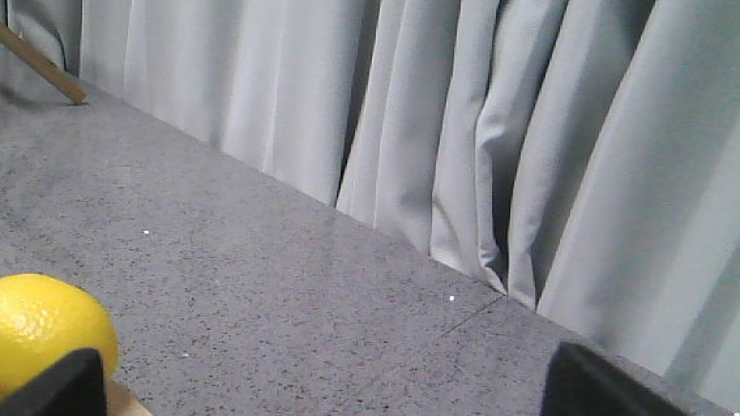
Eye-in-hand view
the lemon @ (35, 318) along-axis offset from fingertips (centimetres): 16.4
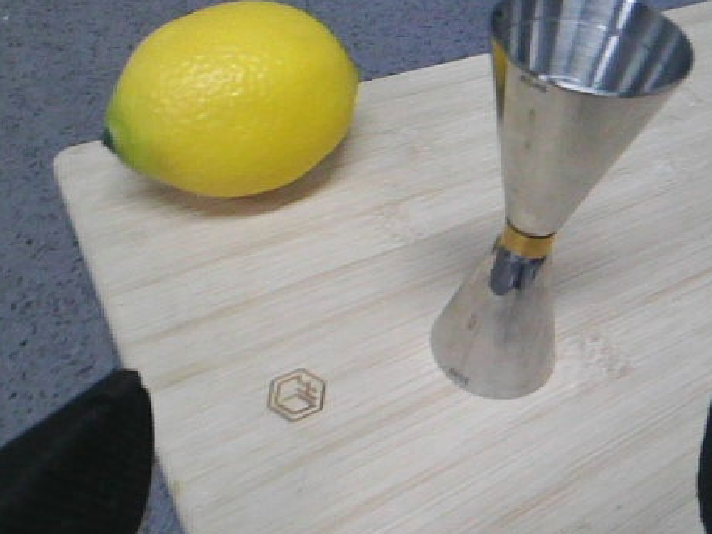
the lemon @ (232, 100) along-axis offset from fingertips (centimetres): 14.4
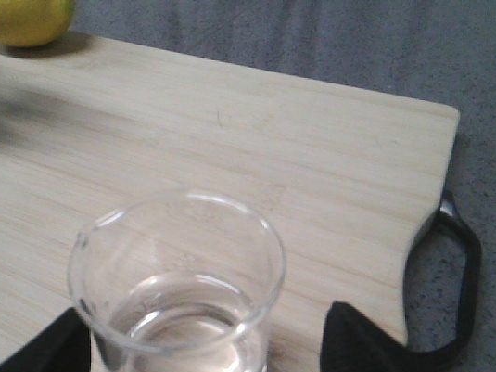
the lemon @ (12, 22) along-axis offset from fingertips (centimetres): 24.9
